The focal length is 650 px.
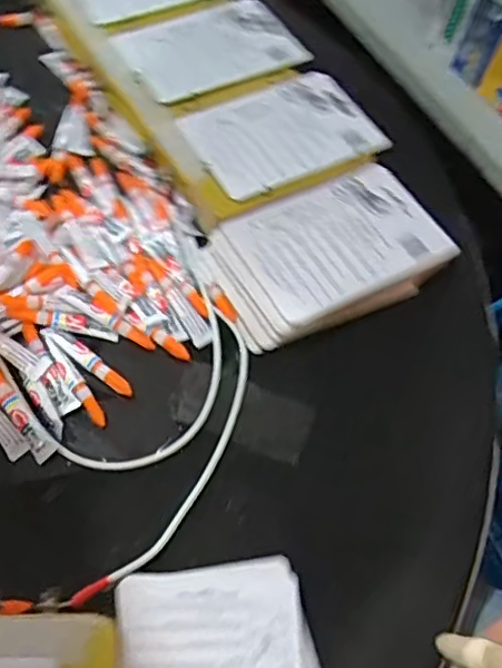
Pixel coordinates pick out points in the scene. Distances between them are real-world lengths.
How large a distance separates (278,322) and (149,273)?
0.116m

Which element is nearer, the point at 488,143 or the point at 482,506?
the point at 482,506

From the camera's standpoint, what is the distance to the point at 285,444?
49.0 centimetres

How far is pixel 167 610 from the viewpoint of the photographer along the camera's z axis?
391mm

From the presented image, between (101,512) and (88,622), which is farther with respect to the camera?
(101,512)

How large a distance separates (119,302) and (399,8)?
1.719 feet

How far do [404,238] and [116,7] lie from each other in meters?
0.394

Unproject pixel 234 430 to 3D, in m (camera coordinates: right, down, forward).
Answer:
(-0.013, 0.074, 0.493)

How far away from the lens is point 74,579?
413 mm

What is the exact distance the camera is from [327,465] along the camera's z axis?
487 mm

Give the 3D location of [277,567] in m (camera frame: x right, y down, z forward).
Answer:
(0.018, 0.154, 0.421)

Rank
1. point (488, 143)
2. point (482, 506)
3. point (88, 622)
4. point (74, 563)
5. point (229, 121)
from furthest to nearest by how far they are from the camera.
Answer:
point (488, 143), point (229, 121), point (482, 506), point (74, 563), point (88, 622)

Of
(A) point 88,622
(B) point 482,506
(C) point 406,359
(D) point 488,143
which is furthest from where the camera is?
(D) point 488,143

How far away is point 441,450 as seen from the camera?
1.672ft

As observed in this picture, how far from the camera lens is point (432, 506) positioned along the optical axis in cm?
48.5

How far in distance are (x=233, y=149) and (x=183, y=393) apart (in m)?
0.243

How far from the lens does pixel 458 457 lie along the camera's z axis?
20.03 inches

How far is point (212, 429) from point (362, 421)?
11.9cm

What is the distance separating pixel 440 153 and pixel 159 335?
434mm

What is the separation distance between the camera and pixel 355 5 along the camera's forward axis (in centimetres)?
84.3

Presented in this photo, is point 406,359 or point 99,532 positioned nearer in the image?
point 99,532

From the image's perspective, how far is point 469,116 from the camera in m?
0.744

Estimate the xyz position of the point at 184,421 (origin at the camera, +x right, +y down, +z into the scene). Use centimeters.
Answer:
(-5.1, 6.7, 48.7)
